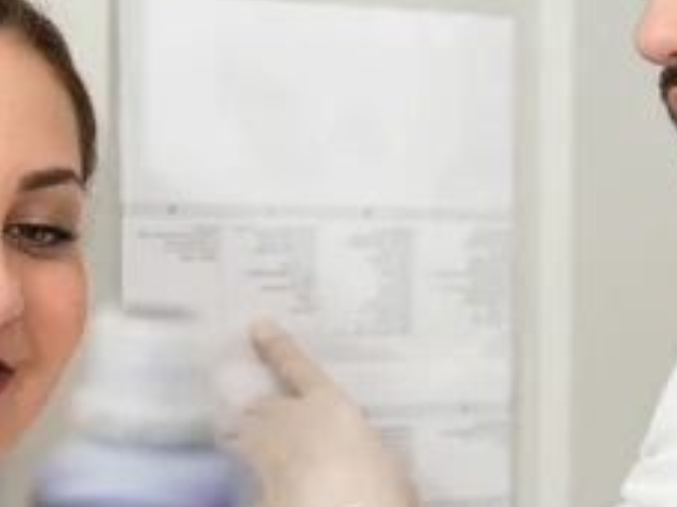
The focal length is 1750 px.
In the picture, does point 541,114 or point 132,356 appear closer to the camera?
point 132,356

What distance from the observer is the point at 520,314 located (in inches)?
60.6

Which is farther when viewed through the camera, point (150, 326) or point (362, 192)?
point (362, 192)

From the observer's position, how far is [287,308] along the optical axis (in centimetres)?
143

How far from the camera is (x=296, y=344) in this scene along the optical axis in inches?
56.9

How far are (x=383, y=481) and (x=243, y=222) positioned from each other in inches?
9.3

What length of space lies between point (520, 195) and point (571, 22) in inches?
6.1

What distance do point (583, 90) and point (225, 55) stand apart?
1.08ft

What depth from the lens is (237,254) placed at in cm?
140

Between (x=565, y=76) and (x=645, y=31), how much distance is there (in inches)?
8.7

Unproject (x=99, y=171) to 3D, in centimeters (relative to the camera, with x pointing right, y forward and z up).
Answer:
(-18, 135, 6)

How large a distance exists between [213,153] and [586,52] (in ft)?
1.16

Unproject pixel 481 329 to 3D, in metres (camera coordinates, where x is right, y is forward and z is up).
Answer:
(0.12, 1.51, -0.07)

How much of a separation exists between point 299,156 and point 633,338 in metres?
0.35

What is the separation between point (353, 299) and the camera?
146cm

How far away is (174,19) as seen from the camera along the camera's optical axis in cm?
138

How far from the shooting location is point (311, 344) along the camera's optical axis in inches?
57.3

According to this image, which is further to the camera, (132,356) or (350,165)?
(350,165)

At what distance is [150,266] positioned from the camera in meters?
1.37

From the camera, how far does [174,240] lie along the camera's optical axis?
1378mm

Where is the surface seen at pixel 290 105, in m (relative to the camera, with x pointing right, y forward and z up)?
(-0.04, 1.43, 0.12)
